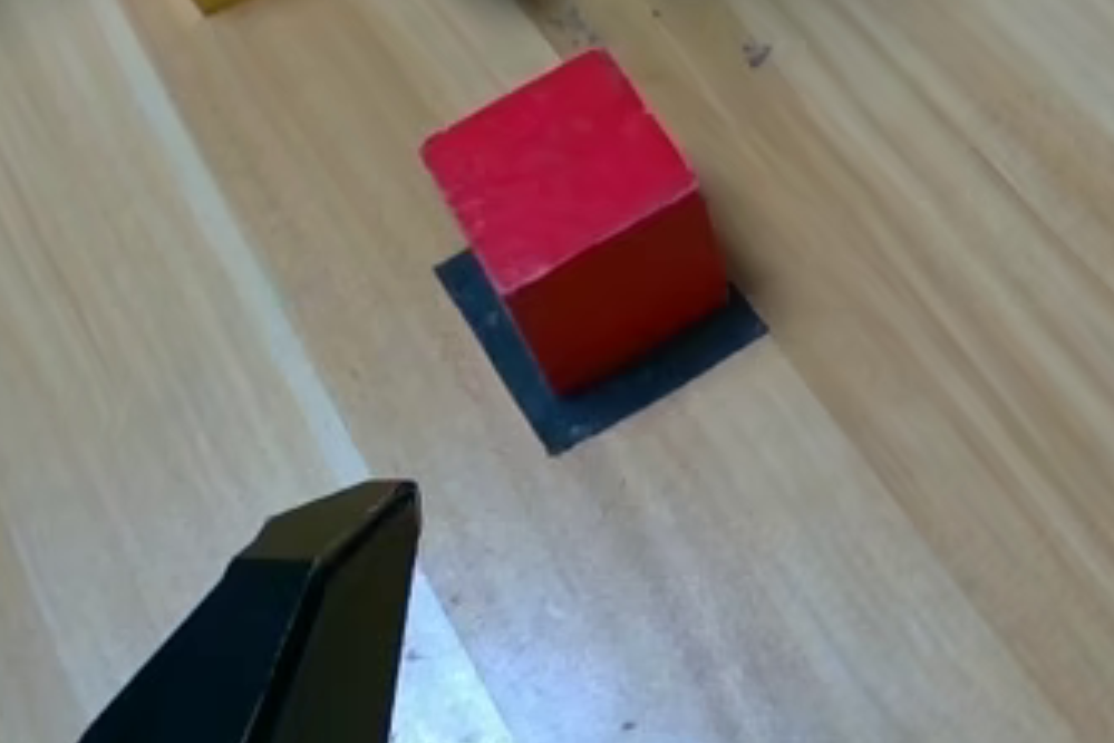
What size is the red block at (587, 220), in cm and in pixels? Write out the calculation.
Real span ≈ 5.1 cm
Edges: (516, 94), (656, 342)
Span in the image = √((656 - 516)² + (342 - 94)²) = 285 px
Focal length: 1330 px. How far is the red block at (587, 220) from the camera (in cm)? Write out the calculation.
Depth = focal length · real span / span in the image = 1330 · 5.1 / 285 = 23.8 cm
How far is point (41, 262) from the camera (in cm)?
28.3
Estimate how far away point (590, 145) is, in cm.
22.8
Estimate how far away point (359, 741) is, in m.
0.108
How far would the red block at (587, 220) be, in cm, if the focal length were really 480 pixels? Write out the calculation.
Depth = focal length · real span / span in the image = 480 · 5.1 / 285 = 8.6 cm
